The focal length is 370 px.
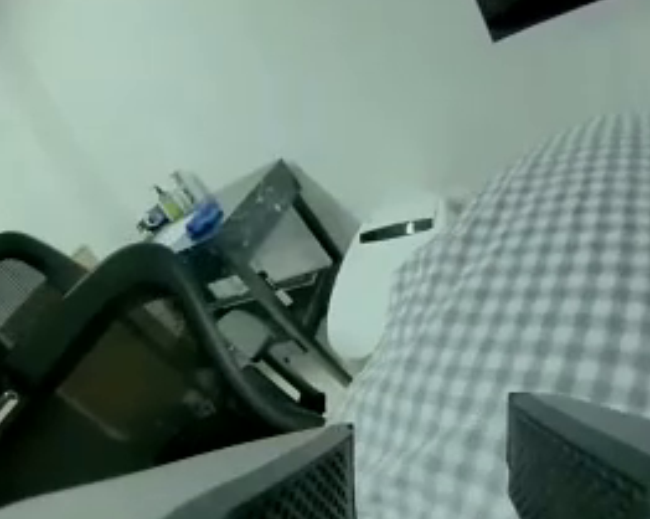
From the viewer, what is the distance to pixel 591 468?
5.7 cm

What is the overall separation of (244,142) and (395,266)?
0.80 m

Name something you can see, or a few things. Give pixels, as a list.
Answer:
- cloth (623, 321)

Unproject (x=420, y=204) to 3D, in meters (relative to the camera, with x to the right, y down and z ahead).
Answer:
(0.329, -0.191, 1.268)

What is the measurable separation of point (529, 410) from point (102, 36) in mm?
1885

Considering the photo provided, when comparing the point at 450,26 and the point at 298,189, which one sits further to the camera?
the point at 298,189

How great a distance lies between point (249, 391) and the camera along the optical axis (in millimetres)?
618

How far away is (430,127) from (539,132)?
0.37m

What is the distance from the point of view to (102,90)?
1.55 m

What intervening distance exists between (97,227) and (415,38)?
1834mm

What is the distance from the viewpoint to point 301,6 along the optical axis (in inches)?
41.64

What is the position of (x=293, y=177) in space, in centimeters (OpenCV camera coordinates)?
(-12.9, -32.3, 149.3)

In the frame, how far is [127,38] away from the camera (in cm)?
134.7

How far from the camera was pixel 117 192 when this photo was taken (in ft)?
6.37

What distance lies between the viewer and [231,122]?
4.726ft

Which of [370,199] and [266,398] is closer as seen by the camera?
[266,398]

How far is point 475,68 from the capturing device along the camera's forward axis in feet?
3.26

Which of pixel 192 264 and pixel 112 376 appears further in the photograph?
pixel 192 264
